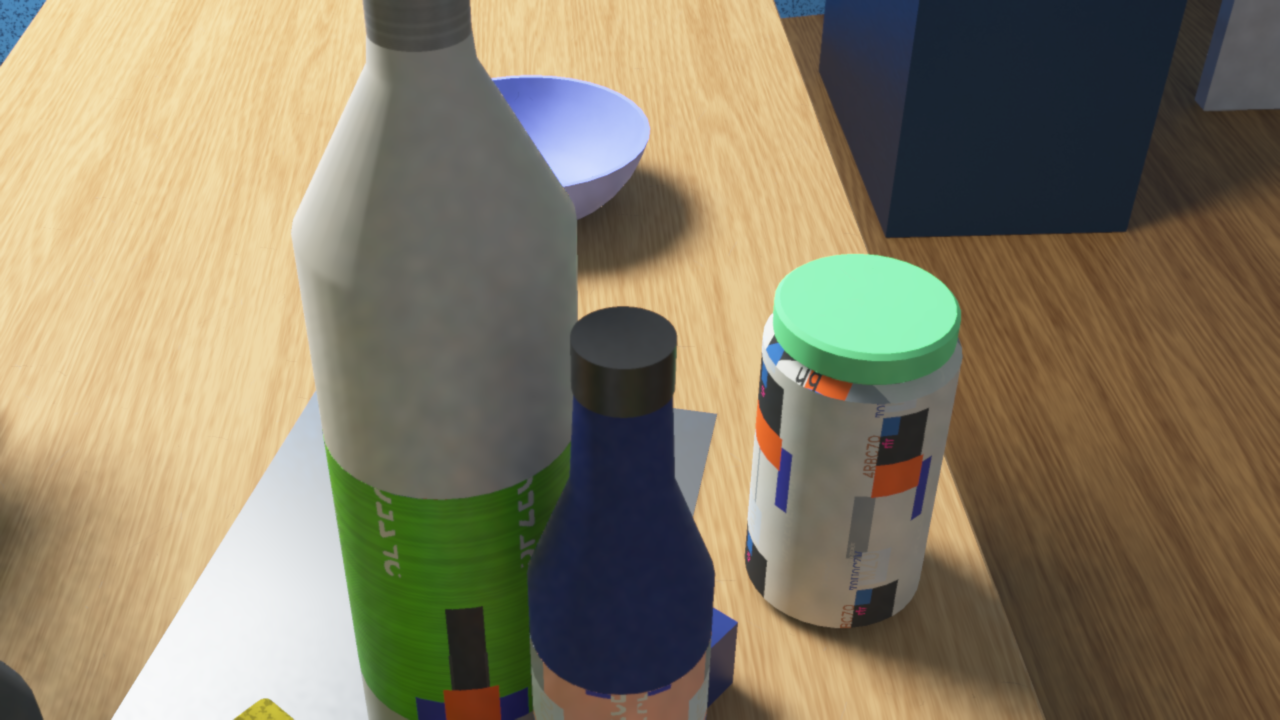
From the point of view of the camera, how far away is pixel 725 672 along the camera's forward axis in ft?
1.872

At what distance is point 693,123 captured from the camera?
3.251 ft

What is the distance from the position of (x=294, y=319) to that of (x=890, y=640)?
387 mm

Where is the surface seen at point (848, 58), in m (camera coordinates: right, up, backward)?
(0.443, 0.641, -2.940)

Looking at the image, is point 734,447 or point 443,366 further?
point 734,447

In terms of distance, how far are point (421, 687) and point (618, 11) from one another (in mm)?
771

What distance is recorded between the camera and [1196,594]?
1929 millimetres

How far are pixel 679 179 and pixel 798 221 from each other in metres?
0.091

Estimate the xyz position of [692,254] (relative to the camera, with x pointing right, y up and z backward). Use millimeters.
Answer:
(32, 65, -851)

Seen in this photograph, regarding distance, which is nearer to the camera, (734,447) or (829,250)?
(734,447)

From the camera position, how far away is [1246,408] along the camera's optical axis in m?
2.266

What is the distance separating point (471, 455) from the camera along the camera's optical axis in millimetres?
434

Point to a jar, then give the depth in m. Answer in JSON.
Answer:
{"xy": [850, 437], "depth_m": 0.537}

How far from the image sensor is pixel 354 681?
57.9 centimetres

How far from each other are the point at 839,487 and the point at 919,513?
0.045 m

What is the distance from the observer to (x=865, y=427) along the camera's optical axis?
1.748 feet

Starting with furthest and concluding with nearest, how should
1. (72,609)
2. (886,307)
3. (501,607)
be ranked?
(72,609) → (886,307) → (501,607)

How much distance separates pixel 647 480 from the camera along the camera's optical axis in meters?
0.399
